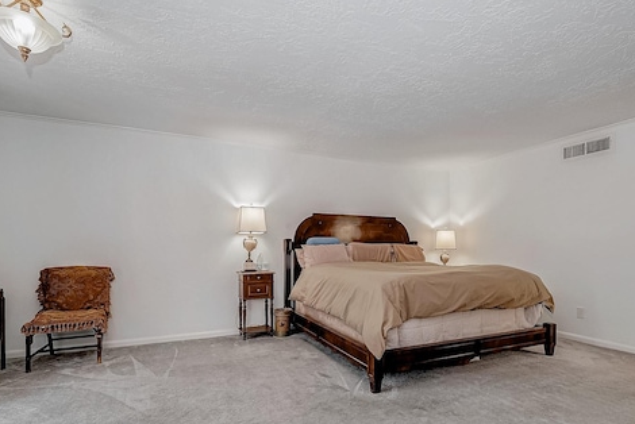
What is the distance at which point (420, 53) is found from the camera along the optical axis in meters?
2.57

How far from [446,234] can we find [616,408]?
3.64 m

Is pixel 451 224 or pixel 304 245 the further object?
pixel 451 224

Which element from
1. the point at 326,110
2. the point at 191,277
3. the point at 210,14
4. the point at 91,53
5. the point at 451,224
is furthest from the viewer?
the point at 451,224

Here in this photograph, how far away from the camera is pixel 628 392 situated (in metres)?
2.76

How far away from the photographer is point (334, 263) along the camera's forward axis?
4.77 meters

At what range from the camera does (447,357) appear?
3.17 m

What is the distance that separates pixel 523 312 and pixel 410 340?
4.71 feet

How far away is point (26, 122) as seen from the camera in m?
4.20

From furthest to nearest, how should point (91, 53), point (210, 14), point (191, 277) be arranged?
point (191, 277) > point (91, 53) > point (210, 14)

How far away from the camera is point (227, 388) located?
304cm

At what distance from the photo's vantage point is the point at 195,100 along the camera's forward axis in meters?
3.60

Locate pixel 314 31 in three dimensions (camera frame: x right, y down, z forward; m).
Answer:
(-0.01, -1.10, 2.33)

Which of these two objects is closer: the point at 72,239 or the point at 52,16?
the point at 52,16

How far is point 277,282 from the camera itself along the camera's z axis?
207 inches

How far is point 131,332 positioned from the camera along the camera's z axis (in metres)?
4.43

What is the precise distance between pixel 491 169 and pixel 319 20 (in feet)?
14.5

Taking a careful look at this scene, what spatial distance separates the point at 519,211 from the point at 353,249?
2419 mm

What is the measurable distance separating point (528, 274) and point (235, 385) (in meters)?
3.06

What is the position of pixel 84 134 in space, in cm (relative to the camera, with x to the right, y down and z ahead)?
(-260, -87, 441)

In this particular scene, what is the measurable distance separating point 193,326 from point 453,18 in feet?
14.1

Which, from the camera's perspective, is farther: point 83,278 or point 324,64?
point 83,278

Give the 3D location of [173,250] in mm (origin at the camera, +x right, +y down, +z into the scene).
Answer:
(-1749, 479, 4704)
